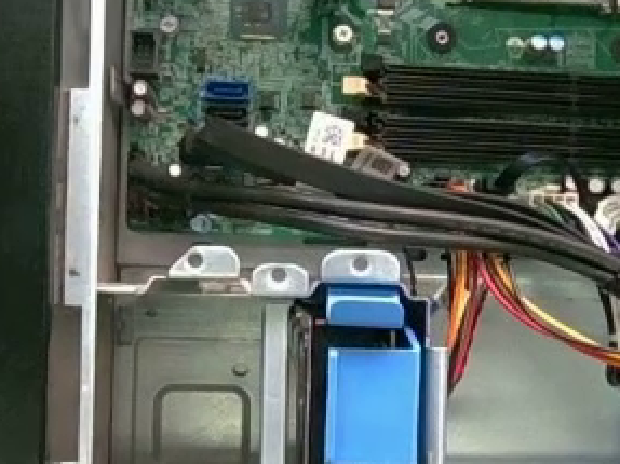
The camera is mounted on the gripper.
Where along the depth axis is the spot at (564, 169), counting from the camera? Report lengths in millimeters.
about 327 mm
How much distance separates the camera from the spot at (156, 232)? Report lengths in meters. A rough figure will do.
about 0.33 m
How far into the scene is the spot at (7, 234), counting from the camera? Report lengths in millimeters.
about 170 mm
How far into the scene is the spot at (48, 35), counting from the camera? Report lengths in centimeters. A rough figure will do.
about 17 cm
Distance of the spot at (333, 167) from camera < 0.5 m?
yes
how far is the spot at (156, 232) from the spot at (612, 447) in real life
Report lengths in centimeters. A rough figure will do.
about 21 cm
